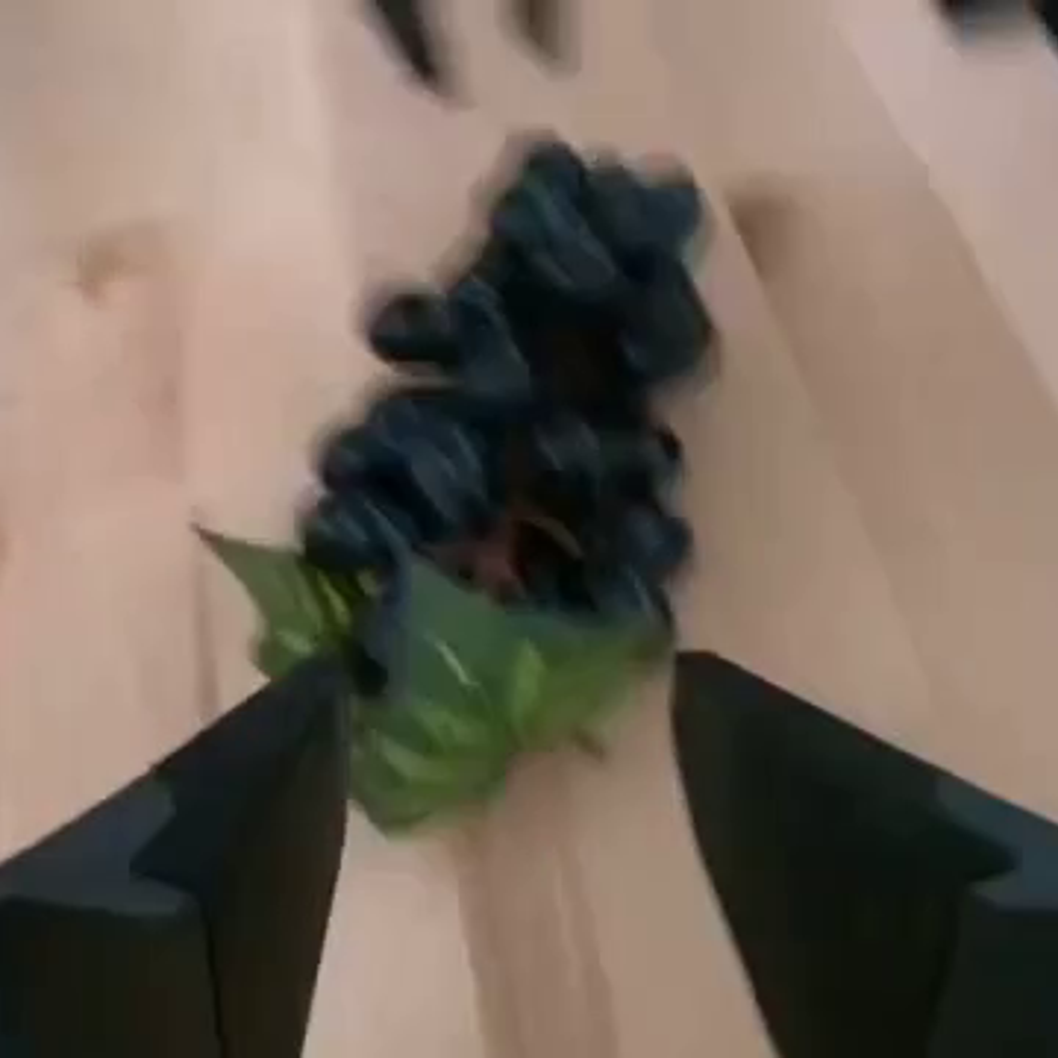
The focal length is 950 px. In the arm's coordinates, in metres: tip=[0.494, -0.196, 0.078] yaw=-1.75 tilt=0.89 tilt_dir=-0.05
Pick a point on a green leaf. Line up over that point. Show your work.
Green leaf: pixel (456, 692)
Going straight down, the gripper lands at: (541, 848)
Error right in the picture ≈ -0.008 m
Error up in the picture ≈ 0.012 m
Picture right, in the arm's axes = (cos(yaw), sin(yaw)) = (cos(-1.75), sin(-1.75)) = (-0.178, -0.984)
Picture up, in the arm's axes = (-sin(yaw), cos(yaw)) = (0.984, -0.178)
Move = error right · picture right + error up · picture up = -0.008 · (-0.178, -0.984) + 0.012 · (0.984, -0.178) = (0.013, 0.006) m
New position = tip + move = (0.494, -0.196) + (0.013, 0.006) = (0.507, -0.190) m
Length of the move = √(0.013² + 0.006²) = 0.014 m
Lined up already (within 0.02 m)? 0.014 < 0.02, so yes
